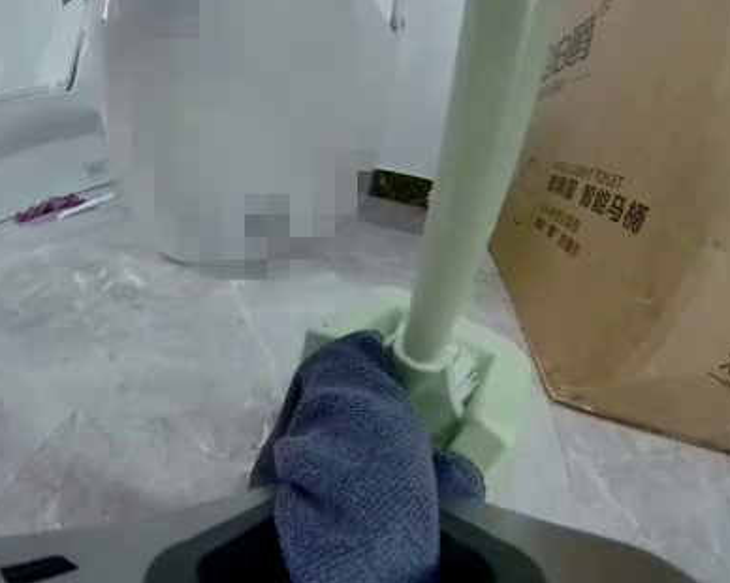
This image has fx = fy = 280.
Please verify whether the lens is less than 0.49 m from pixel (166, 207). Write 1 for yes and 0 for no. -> 1
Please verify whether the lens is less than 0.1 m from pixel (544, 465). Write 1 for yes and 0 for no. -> 0
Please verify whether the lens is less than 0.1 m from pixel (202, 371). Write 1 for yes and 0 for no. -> 0
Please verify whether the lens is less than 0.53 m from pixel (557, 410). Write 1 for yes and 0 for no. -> 1
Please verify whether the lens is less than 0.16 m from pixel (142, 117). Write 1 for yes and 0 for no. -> 0
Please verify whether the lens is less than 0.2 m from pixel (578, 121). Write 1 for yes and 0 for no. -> 0
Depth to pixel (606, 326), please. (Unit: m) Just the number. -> 0.217
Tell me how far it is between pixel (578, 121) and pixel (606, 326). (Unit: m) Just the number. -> 0.283
